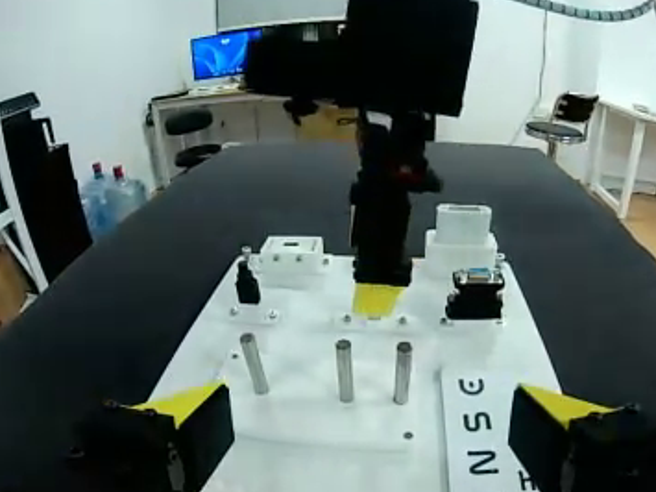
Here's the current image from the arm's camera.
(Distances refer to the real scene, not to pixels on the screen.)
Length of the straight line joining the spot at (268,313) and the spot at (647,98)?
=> 304.7cm
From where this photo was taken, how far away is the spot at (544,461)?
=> 7.5cm
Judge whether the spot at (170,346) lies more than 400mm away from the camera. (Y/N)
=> N
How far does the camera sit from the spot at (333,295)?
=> 30.7cm
